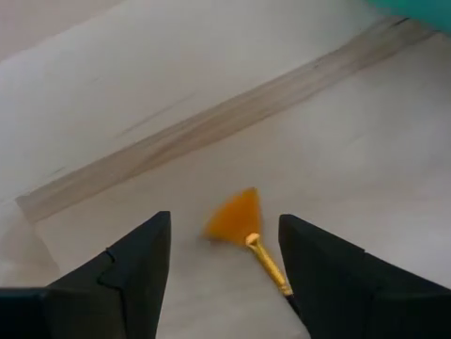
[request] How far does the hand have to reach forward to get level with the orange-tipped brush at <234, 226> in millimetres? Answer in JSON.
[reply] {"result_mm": 11}
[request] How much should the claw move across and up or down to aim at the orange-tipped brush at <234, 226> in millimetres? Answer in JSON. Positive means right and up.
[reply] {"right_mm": 4, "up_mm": -7}
